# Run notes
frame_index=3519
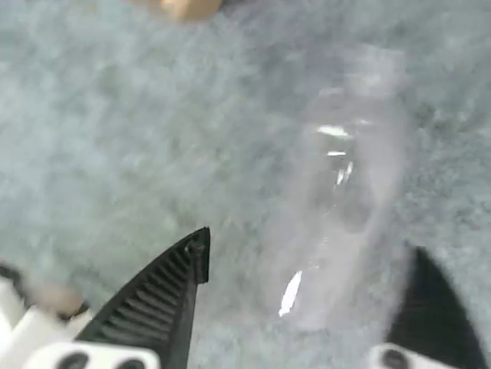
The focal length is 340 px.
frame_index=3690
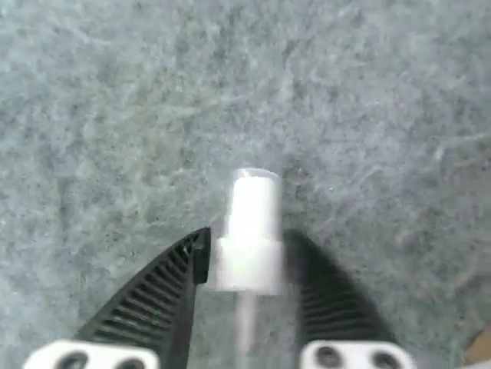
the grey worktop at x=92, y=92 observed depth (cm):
17.6
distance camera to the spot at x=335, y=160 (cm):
16.2
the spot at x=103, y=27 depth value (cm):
17.9
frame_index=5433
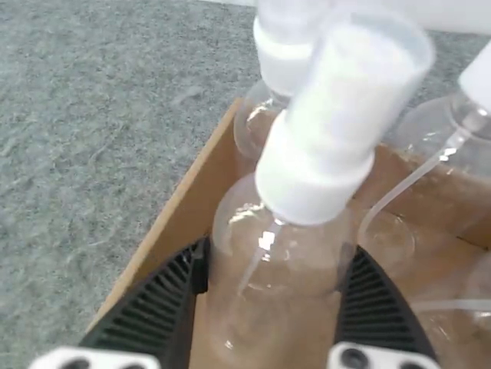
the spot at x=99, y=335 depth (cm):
8.4
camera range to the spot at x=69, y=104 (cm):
24.9
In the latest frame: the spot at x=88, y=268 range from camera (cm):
19.2
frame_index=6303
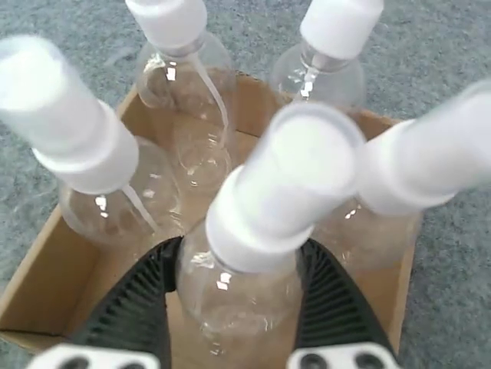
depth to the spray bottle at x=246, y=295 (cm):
11.1
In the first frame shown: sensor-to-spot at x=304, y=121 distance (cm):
14.4
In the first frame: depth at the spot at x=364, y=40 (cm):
13.0
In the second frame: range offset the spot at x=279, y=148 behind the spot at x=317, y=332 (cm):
7.8
